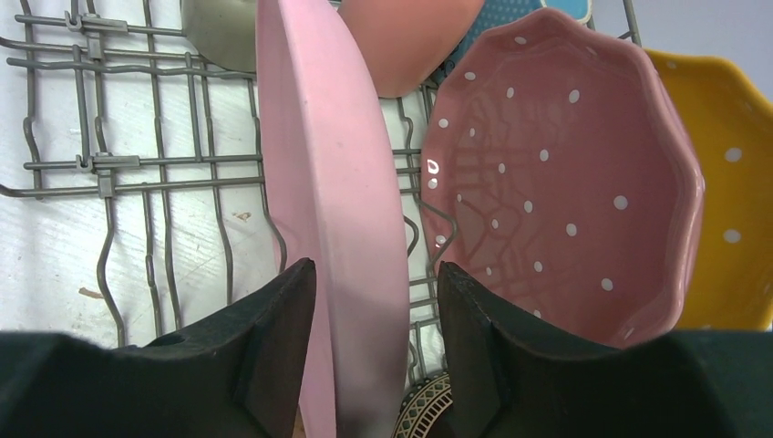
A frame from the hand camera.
Q: Would shoving the cream-yellow plate at (726, 111) leftward bring it closer to the middle of the picture?
A: yes
Q: To make the centring error on the pink plate at (561, 171) worse, should the camera be rotated right or left?
A: left
